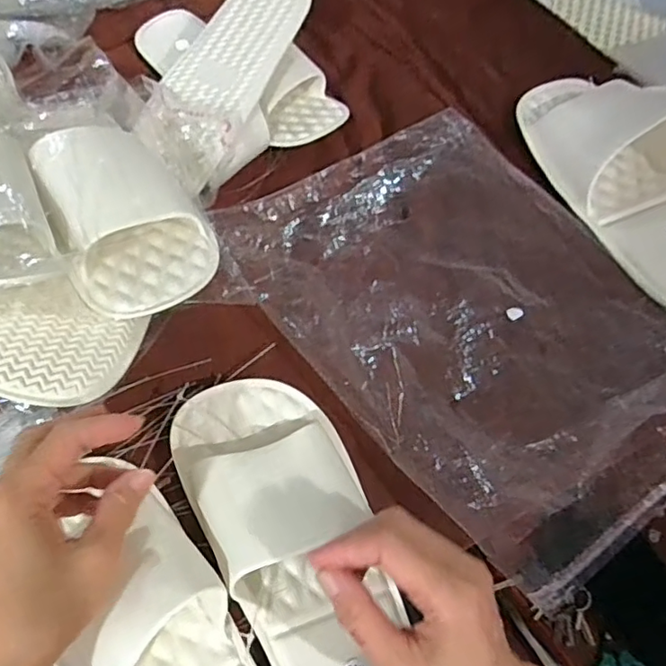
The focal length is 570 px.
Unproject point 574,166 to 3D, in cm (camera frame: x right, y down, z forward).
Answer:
(20.8, -14.0, 57.5)

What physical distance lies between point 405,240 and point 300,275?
10.4 centimetres

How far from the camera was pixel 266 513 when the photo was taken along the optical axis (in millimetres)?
318

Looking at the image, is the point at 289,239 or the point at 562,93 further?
the point at 562,93

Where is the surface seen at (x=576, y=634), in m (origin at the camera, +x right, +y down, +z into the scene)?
(0.293, 0.370, 0.688)

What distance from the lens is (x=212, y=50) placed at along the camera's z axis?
21.75 inches

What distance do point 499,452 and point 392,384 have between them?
0.291ft

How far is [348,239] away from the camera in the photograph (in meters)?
0.521

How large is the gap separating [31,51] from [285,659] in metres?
0.613

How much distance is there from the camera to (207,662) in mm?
311

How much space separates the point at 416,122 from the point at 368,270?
182 mm

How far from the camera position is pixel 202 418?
1.273ft

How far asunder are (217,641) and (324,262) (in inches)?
12.23

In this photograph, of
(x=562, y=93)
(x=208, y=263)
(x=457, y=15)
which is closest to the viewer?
(x=208, y=263)

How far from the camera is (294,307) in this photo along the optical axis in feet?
1.500

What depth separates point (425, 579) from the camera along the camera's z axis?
0.833 ft

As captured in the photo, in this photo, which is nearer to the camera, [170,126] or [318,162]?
[170,126]

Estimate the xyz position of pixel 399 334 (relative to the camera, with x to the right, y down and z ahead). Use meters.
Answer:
(0.049, 0.005, 0.465)

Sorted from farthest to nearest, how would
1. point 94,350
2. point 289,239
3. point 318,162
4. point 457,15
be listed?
point 457,15
point 318,162
point 289,239
point 94,350

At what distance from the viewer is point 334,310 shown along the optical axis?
1.540 feet

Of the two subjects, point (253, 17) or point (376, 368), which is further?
point (253, 17)

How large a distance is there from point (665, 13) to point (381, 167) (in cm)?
67.7

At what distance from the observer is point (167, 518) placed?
0.327m
